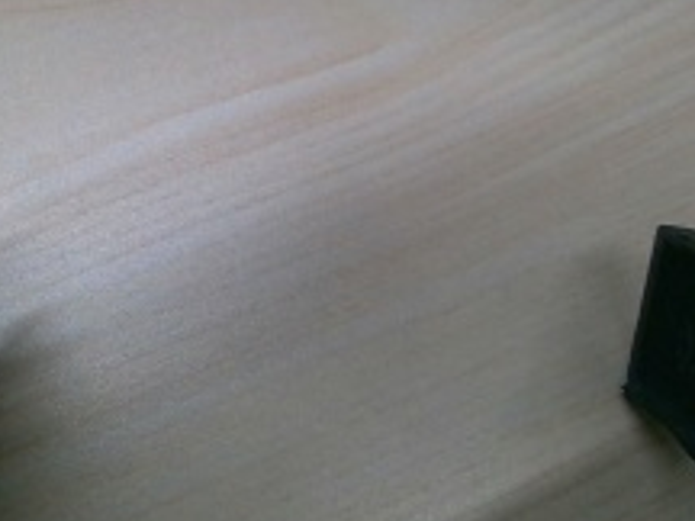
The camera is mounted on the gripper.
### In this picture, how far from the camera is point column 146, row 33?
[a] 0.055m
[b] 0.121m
[b]

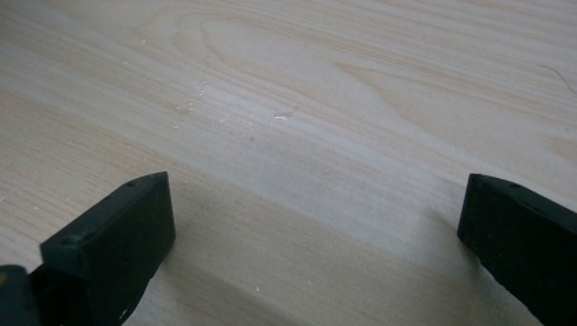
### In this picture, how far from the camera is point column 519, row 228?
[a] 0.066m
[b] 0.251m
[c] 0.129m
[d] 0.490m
[a]

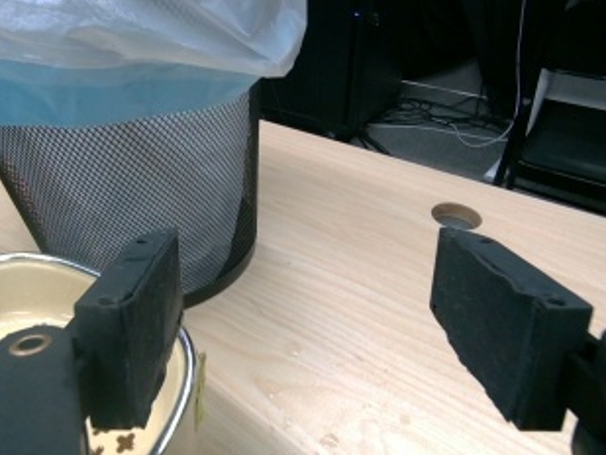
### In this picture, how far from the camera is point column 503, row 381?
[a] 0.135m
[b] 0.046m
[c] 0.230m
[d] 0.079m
[d]

